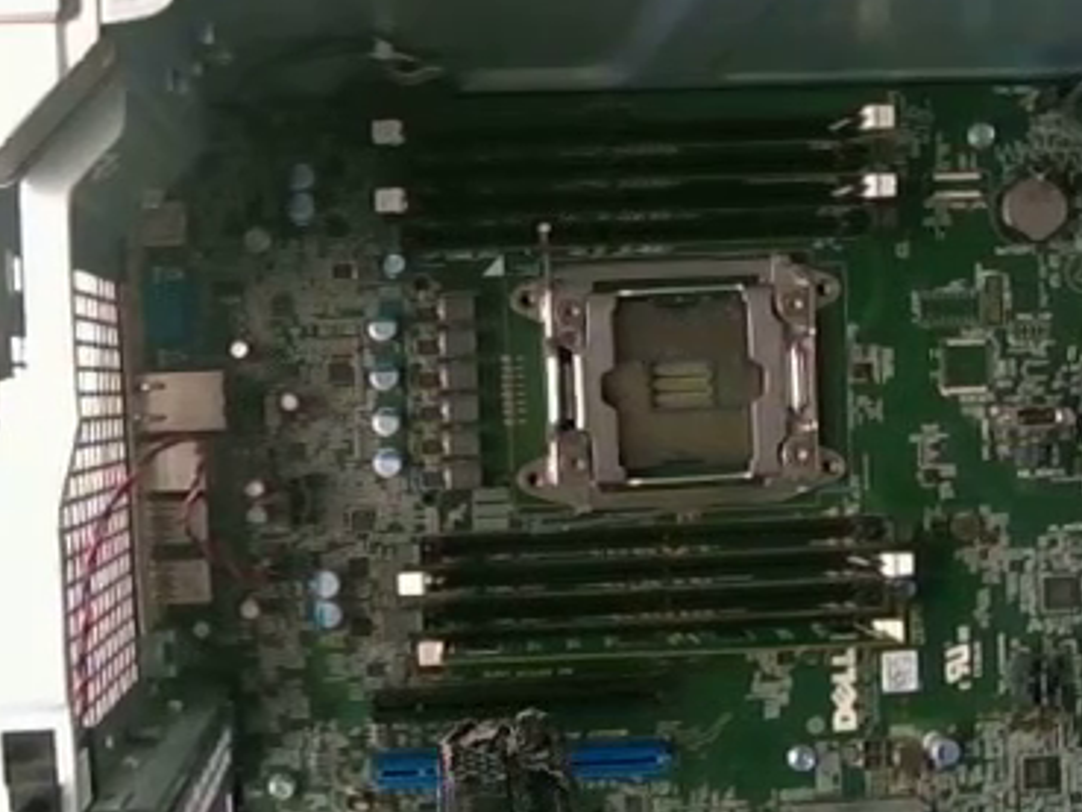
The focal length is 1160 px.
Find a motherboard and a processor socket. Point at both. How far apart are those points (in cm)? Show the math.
Motherboard: at (672, 420), depth ≈ 35.8 cm
Processor socket: at (678, 362), depth ≈ 35.8 cm
Gap in the image plane ≈ 1.8 cm
Depth gap = 35.8 - 35.8 = 0.0 cm
Straight-line distance = sqrt(gap in the image plane^2 + depth gap^2) = sqrt(1.8^2 + 0.0^2) = 1.8 cm
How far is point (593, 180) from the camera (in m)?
0.36
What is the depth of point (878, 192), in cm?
34.3
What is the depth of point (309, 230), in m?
0.35
